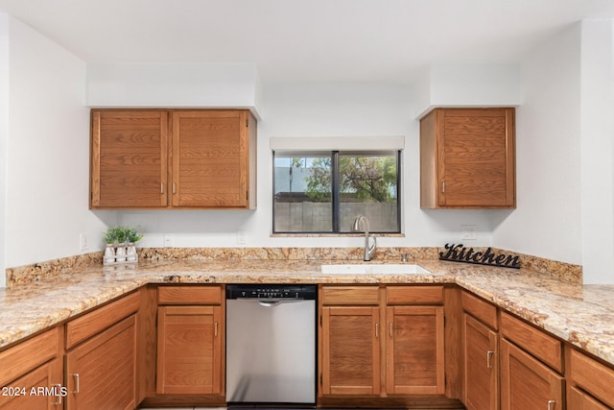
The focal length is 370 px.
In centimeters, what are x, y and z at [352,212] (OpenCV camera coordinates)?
(40, 7, 322)

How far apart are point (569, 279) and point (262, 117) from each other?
242cm

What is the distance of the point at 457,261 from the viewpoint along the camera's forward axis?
9.55 ft

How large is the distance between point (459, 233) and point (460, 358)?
3.60 feet

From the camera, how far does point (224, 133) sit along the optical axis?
275 centimetres

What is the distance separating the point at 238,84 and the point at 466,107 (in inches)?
67.1

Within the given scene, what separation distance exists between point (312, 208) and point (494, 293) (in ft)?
5.53

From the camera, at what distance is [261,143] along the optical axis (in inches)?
123

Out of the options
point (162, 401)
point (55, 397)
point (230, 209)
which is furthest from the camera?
point (230, 209)

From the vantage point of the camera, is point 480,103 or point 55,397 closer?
point 55,397

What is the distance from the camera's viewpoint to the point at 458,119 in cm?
276

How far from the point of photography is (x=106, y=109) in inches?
108

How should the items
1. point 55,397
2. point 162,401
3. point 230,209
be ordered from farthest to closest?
point 230,209
point 162,401
point 55,397

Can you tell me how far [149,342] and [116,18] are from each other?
194 cm

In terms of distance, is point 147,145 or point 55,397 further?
point 147,145

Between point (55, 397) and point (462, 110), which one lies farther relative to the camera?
point (462, 110)

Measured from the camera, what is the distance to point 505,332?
1.81 m

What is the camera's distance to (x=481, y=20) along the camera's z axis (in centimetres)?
208

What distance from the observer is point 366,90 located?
3125mm

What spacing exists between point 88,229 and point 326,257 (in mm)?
1834

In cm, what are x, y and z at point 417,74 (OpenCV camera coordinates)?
(87, -102, 288)

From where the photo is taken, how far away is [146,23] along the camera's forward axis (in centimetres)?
211

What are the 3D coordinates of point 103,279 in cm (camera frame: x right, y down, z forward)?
(-122, 45, 221)
